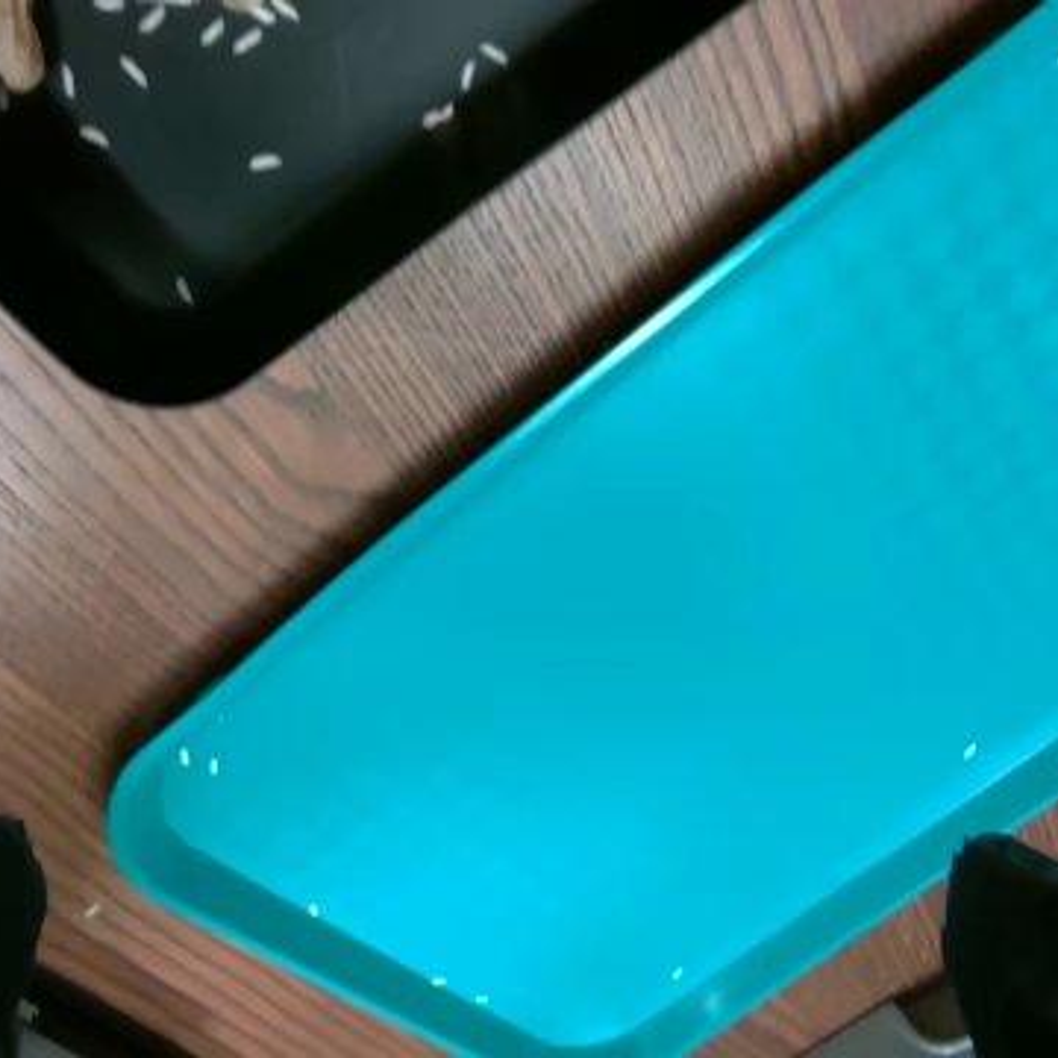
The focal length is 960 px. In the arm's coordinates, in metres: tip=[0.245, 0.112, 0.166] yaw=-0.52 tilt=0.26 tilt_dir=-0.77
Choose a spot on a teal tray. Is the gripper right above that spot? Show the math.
Teal tray: at (941, 504)
Going straight down, the gripper lands at: (324, 329)
Gap right in the image ≈ 0.199 m
Gap up in the image ≈ -0.073 m
Image right, in the arm's axes = (cos(yaw), sin(yaw)) = (cos(-0.52), sin(-0.52)) = (0.868, -0.497)
Image up, in the arm's axes = (-sin(yaw), cos(yaw)) = (0.497, 0.868)
Move = gap right · image right + gap up · image up = 0.199 · (0.868, -0.497) + (-0.073) · (0.497, 0.868) = (0.136, -0.162) m
Target = tip + move = (0.245, 0.112) + (0.136, -0.162) = (0.381, -0.050) m
Length of the move = √(0.136² + (-0.162)²) = 0.212 m
Lined up (within 0.02 m)? 0.212 ≥ 0.02, so no
